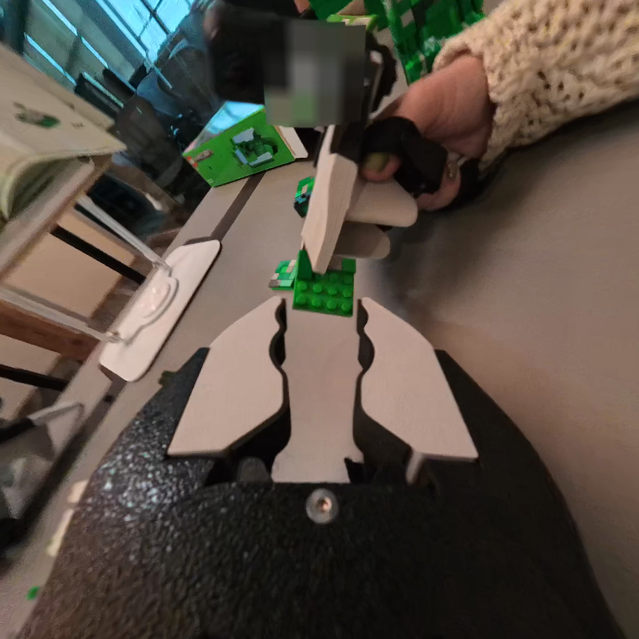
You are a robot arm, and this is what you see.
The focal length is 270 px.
Distance of the point at column 33, row 537 relative to the grey table @ column 484, row 311?
a) 469 millimetres
b) 869 millimetres
c) 2985 millimetres
d) 1611 millimetres
a
Depth of the green box @ column 242, row 152 from the viewer?
a) 773 millimetres
b) 433 millimetres
b
What distance separates the booklet @ column 34, row 138 from the green box @ column 242, row 152?
a) 145 millimetres
b) 247 millimetres
b
How far does the camera sit from the booklet @ column 34, row 138?
a) 709 millimetres
b) 264 millimetres
c) 432 millimetres
d) 1162 millimetres
b
